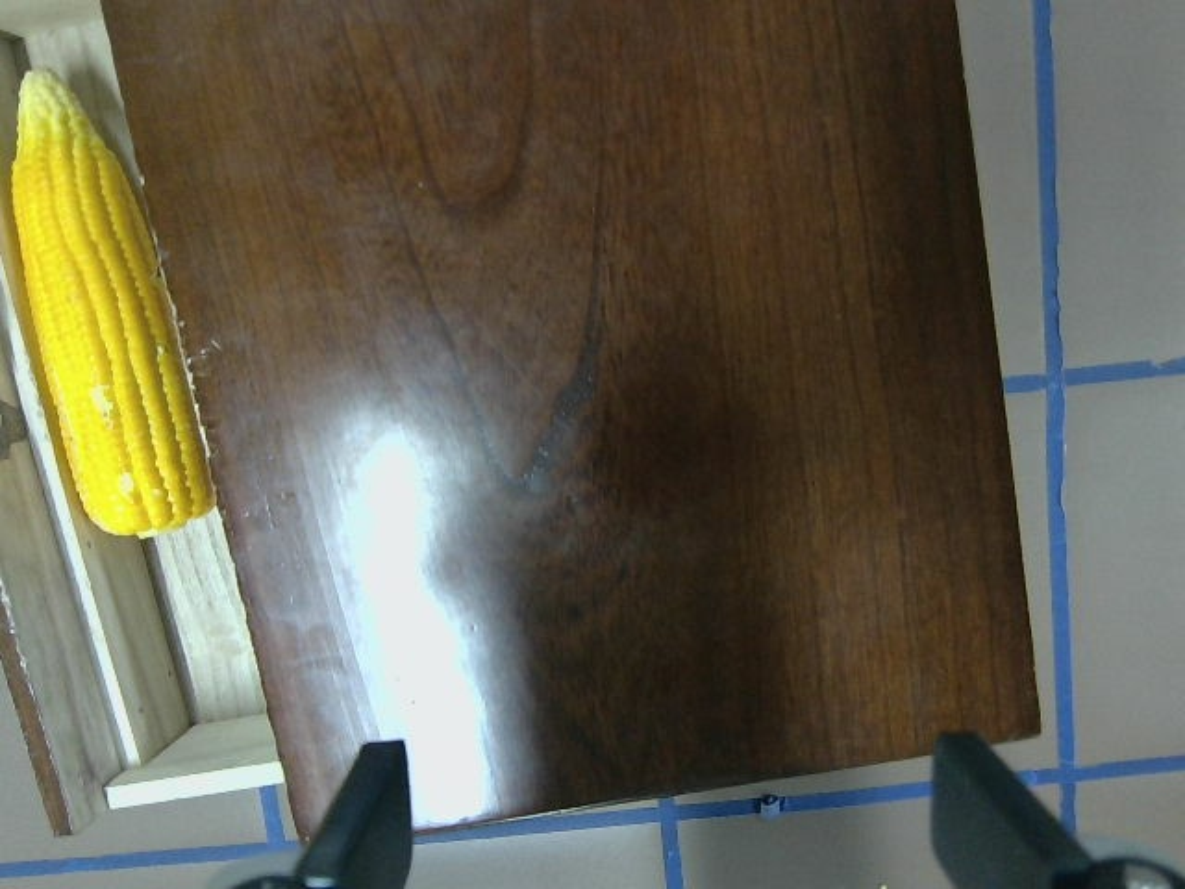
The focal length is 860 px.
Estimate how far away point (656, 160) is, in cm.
27.4
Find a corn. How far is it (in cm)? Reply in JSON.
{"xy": [100, 313], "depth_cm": 32.2}
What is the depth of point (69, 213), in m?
0.32
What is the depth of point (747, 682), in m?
0.30
